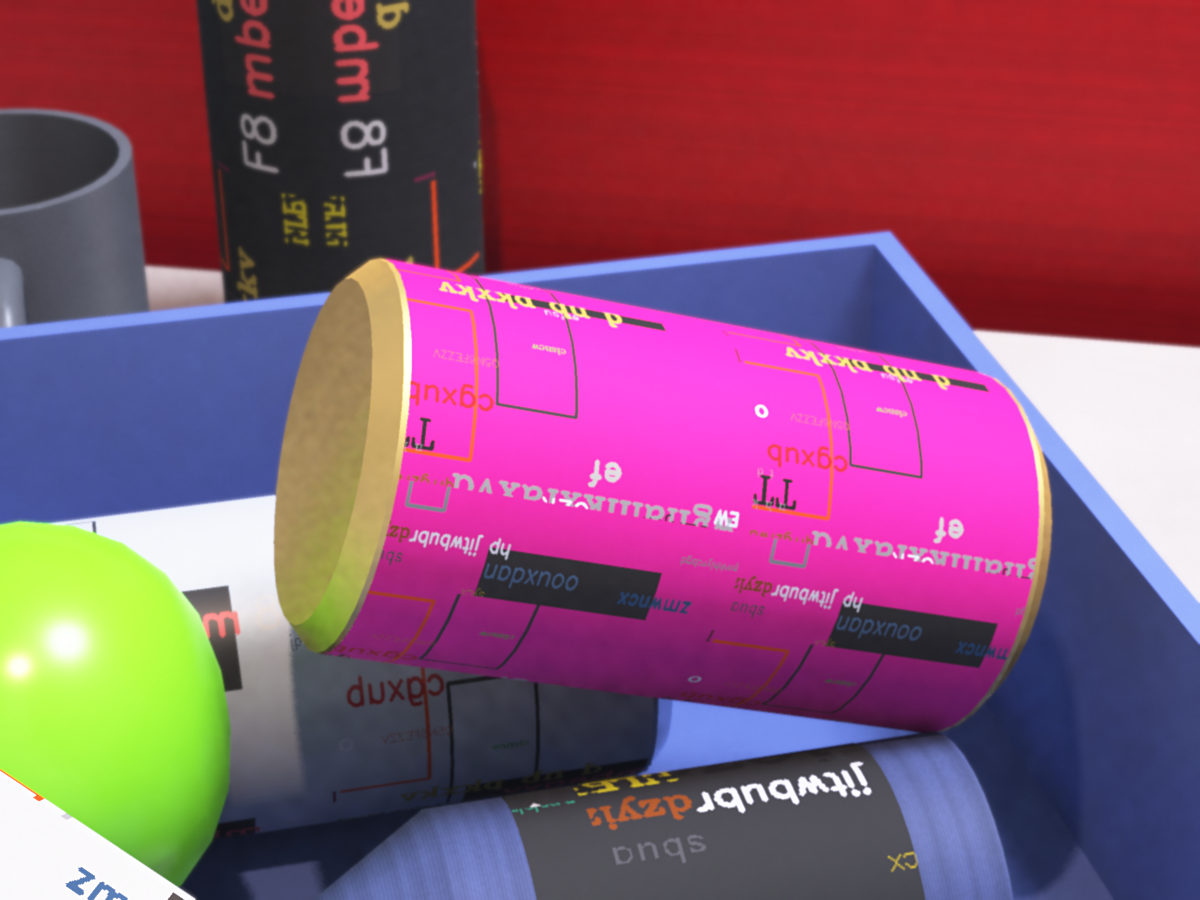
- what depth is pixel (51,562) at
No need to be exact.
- 385 mm
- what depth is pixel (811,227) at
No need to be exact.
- 712 mm
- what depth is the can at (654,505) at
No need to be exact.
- 380 mm
